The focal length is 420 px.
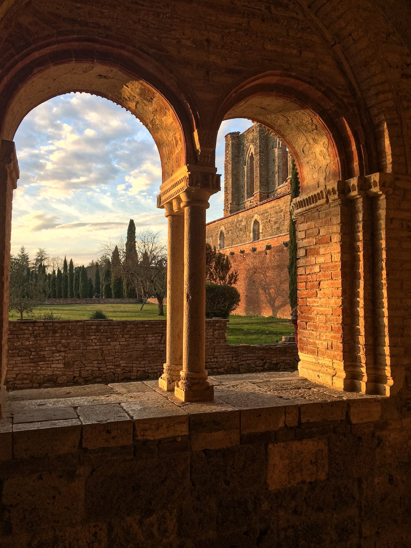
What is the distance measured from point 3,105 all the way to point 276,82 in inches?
94.0

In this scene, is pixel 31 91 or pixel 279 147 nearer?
pixel 31 91

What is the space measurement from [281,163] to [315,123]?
84.9 ft

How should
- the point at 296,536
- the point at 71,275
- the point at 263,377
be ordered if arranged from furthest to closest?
the point at 71,275 → the point at 263,377 → the point at 296,536

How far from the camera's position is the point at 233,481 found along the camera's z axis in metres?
3.16

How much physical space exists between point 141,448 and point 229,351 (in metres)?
8.14

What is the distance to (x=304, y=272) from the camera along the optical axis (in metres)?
4.48

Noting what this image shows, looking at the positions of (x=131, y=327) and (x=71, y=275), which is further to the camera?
(x=71, y=275)

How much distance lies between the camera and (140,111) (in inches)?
159

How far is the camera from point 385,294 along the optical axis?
3.78 meters

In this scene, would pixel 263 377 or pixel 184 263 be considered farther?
pixel 263 377

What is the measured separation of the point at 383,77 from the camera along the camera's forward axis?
3994mm

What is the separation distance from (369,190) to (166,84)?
2062mm

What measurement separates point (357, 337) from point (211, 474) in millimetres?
1837

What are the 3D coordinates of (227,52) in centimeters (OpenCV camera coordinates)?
(19, -197, 371)

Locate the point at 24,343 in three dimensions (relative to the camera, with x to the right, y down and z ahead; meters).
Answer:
(-4.17, 1.60, 9.63)

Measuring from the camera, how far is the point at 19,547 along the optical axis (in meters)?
2.63

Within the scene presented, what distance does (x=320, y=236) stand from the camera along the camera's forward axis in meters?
4.28

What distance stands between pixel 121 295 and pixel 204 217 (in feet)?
98.7

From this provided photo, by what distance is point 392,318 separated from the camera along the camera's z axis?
3789 millimetres

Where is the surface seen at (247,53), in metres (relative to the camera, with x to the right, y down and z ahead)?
(0.38, -2.00, 3.78)

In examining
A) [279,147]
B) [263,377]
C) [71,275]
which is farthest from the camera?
[71,275]

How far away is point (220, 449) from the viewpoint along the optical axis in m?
3.12
